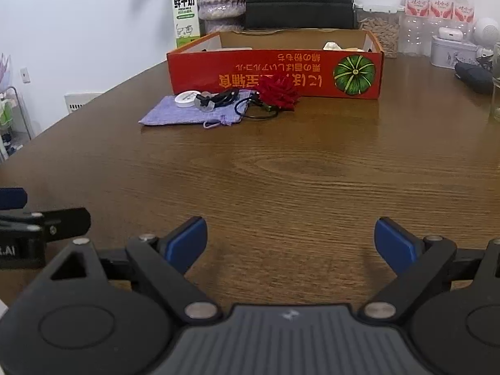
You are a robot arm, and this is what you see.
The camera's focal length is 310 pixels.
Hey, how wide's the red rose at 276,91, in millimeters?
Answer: 55 millimetres
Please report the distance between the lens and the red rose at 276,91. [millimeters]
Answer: 371 millimetres
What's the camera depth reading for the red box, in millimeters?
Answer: 413 millimetres
